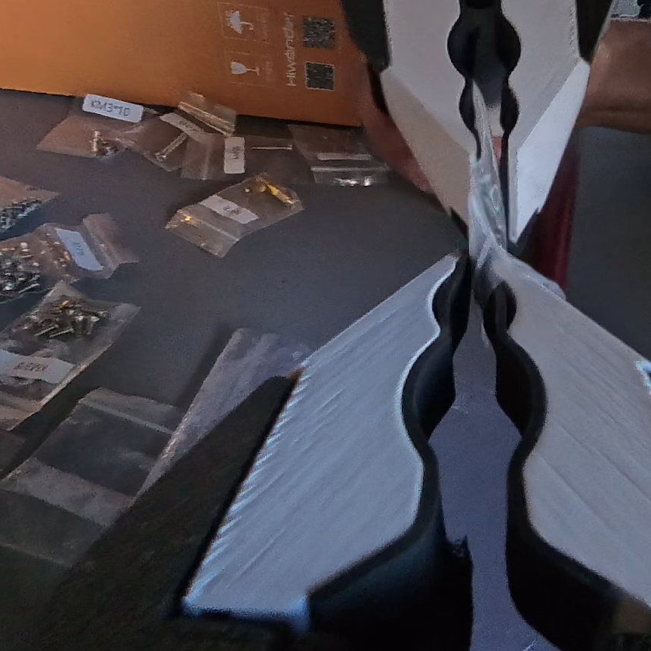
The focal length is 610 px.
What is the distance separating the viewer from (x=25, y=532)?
0.217 m

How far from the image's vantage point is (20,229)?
317mm

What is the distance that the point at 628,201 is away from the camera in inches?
13.26

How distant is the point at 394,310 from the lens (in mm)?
110

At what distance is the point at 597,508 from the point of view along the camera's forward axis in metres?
0.068

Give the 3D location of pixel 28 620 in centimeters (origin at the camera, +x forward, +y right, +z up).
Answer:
(19.9, -7.7, -8.2)

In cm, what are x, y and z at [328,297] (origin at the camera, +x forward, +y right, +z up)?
(28.3, 0.6, 1.3)

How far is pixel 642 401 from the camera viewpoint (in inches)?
3.17

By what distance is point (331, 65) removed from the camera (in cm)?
35.4

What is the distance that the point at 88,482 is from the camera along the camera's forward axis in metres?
0.227

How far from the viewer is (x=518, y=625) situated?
18.3 cm

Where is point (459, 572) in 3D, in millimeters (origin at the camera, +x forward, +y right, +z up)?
(196, 46, -81)
